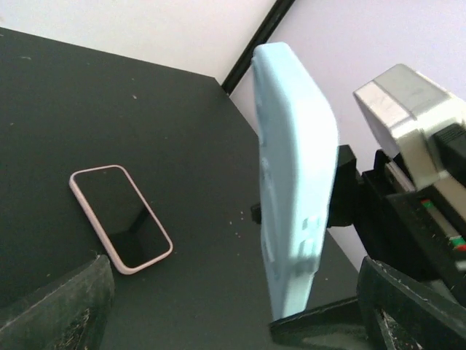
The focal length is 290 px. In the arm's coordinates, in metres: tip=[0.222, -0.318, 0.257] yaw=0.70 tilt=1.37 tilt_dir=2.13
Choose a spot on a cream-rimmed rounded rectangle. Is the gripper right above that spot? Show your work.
Cream-rimmed rounded rectangle: at (121, 267)
Where the gripper would land: below the image
Error right in the image ≈ 0.003 m
Error up in the image ≈ 0.127 m
Image right, in the arm's axes = (cos(yaw), sin(yaw)) = (cos(0.70), sin(0.70)) = (0.765, 0.644)
Image up, in the arm's axes = (-sin(yaw), cos(yaw)) = (-0.644, 0.765)
Move = error right × image right + error up × image up = 0.003 × (0.765, 0.644) + 0.127 × (-0.644, 0.765) = (-0.079, 0.099) m
Goal = tip + move = (0.222, -0.318) + (-0.079, 0.099) = (0.143, -0.219) m
Length of the move = √((-0.079)² + 0.099²) = 0.127 m
Lined up (within 0.02 m)? 0.127 ≥ 0.02, so no
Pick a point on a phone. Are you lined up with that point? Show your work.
Phone: at (132, 233)
Where the gripper would land: below the image
Error right in the image ≈ 0.001 m
Error up in the image ≈ 0.174 m
Image right, in the arm's axes = (cos(yaw), sin(yaw)) = (cos(0.70), sin(0.70)) = (0.765, 0.644)
Image up, in the arm's axes = (-sin(yaw), cos(yaw)) = (-0.644, 0.765)
Move = error right × image right + error up × image up = 0.001 × (0.765, 0.644) + 0.174 × (-0.644, 0.765) = (-0.111, 0.134) m
Goal = tip + move = (0.222, -0.318) + (-0.111, 0.134) = (0.111, -0.184) m
Length of the move = √((-0.111)² + 0.134²) = 0.174 m
Lined up (within 0.02 m)? 0.174 ≥ 0.02, so no
